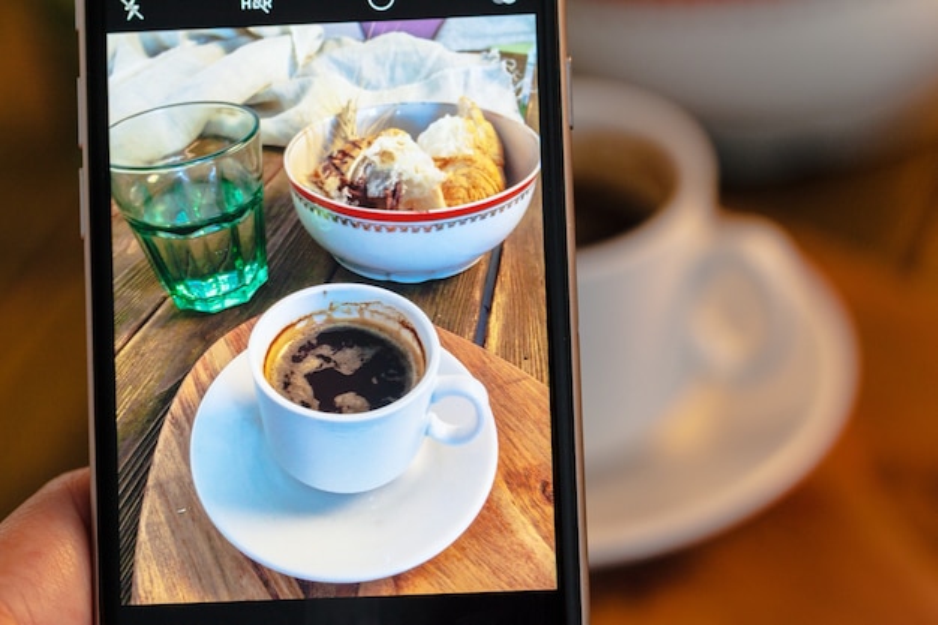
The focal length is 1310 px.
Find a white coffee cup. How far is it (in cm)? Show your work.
Pixel: (669, 272)
Edge pixels: (645, 439), (651, 95)
Size in pixels = sqrt((651 - 645)^2 + (439 - 95)^2) = 344 px
Actual size ≈ 6.8 cm
Depth = focal length * actual size / size in pixels = 1310 * 6.8 / 344 = 25.9 cm
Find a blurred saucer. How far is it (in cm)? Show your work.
Pixel: (727, 444)
Edge pixels: (592, 558), (853, 339)
Size in pixels = sqrt((853 - 592)^2 + (558 - 339)^2) = 341 px
Actual size ≈ 6.2 cm
Depth = focal length * actual size / size in pixels = 1310 * 6.2 / 341 = 23.8 cm
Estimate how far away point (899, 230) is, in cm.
26.1
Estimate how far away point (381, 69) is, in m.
0.19
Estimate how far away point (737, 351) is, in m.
0.26
